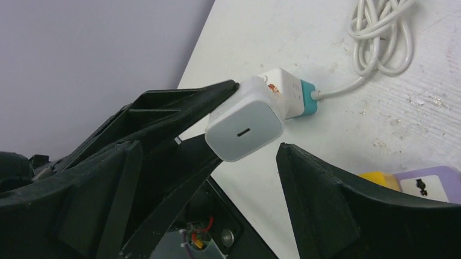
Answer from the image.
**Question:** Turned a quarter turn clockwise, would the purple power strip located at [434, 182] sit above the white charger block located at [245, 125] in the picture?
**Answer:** no

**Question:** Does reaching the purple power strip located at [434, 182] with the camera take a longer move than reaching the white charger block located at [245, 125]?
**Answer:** yes

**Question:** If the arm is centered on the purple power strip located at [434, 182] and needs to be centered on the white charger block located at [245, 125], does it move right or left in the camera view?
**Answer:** left

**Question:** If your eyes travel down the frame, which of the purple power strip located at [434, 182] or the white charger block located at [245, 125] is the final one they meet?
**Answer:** the purple power strip

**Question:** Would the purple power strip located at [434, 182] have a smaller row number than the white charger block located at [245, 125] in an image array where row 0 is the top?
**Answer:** no

